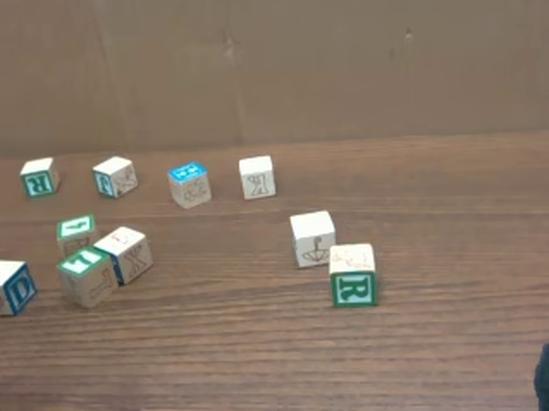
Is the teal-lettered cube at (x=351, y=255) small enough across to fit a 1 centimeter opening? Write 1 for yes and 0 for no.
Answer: 0
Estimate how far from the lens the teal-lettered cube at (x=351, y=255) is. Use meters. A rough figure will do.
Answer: 0.38
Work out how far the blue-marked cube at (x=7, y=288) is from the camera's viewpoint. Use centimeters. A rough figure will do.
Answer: 41
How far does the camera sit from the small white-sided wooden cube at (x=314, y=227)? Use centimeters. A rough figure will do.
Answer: 42
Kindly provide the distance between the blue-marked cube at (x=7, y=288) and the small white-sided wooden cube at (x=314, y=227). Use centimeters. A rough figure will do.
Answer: 23
